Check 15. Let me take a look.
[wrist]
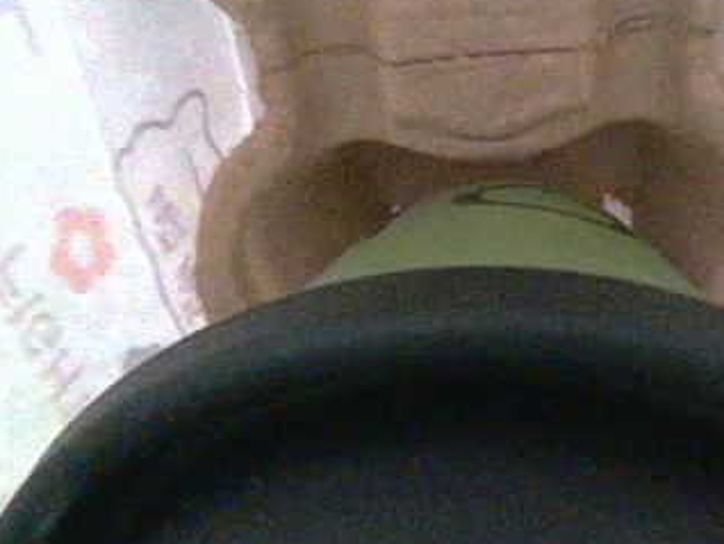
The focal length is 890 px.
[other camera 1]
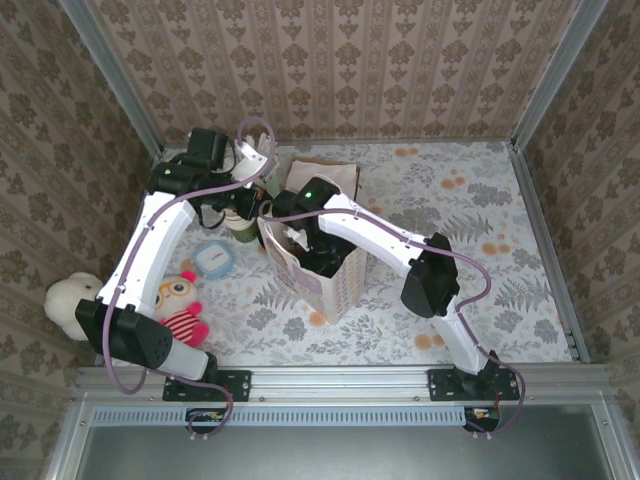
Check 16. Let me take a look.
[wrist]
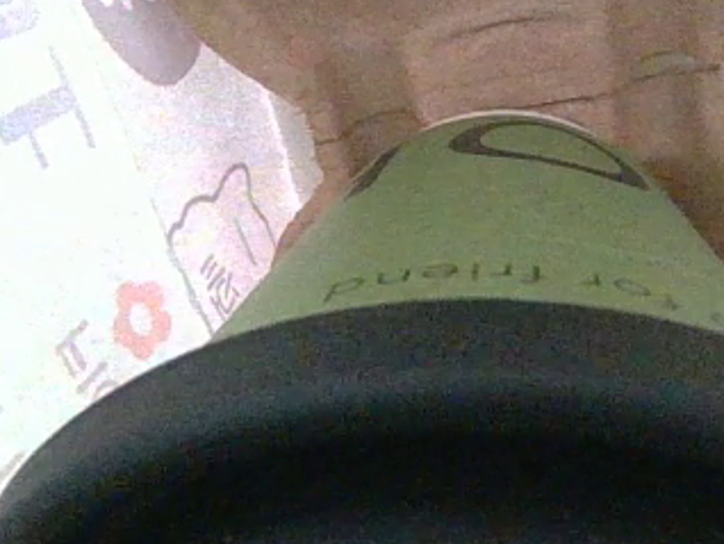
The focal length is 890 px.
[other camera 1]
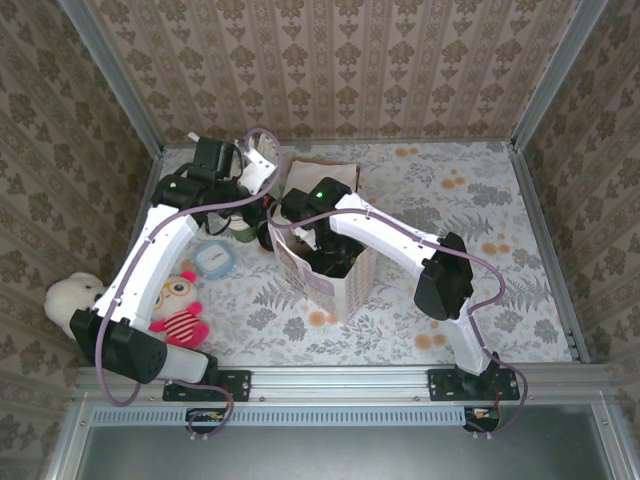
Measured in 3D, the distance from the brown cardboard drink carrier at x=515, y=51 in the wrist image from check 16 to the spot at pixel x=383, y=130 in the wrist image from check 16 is 3 cm.
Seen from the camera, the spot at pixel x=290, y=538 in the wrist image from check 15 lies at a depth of 7 cm.
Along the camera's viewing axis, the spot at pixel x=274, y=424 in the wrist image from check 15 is 8 cm out.
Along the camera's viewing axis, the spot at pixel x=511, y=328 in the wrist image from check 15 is 7 cm out.
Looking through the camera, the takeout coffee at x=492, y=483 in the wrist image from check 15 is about 7 cm away.
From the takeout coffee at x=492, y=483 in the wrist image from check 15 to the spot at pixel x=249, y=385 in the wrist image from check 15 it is 2 cm.
